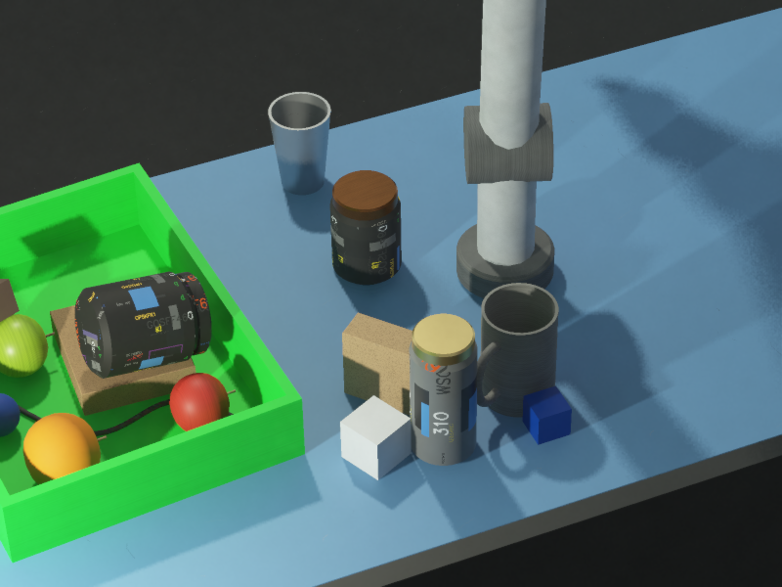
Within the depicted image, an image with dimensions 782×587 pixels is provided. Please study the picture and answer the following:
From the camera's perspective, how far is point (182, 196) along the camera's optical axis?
2.619 metres

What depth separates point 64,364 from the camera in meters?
2.421

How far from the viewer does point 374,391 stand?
236.5 centimetres

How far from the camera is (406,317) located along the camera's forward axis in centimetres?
246.9

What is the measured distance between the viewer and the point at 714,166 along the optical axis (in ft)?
8.672

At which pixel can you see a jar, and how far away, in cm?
(443, 389), 223.7 cm

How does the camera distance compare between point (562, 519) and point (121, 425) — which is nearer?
point (562, 519)

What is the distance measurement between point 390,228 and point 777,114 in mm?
519

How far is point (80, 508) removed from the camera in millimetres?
2226

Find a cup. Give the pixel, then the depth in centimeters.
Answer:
[300, 140], 255.6 centimeters

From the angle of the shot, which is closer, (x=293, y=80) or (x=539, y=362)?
(x=539, y=362)

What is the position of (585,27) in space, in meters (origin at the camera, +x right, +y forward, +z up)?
(0.334, 4.148, 0.457)

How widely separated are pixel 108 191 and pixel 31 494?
44.9 cm

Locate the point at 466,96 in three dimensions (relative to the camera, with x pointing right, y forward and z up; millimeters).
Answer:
(86, 2743, 224)

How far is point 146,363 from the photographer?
2.322m

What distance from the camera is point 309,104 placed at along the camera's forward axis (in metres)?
2.598

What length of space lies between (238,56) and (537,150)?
180.0 centimetres

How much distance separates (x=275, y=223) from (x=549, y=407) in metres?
0.424

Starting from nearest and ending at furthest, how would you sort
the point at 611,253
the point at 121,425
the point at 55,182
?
the point at 121,425 < the point at 611,253 < the point at 55,182
